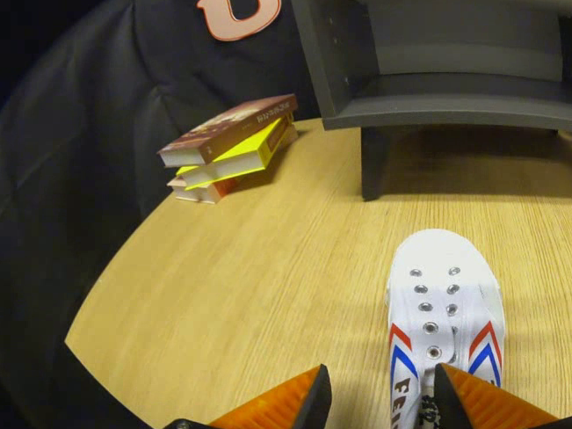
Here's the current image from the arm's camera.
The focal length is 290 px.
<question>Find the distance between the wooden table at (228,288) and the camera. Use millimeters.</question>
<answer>281 mm.</answer>
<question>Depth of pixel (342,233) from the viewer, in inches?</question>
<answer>11.2 in.</answer>
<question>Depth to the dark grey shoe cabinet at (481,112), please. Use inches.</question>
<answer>7.0 in.</answer>
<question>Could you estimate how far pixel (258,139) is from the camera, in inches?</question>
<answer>15.9 in.</answer>
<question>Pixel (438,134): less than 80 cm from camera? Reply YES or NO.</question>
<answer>YES.</answer>
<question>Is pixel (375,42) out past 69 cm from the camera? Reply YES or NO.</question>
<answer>NO.</answer>
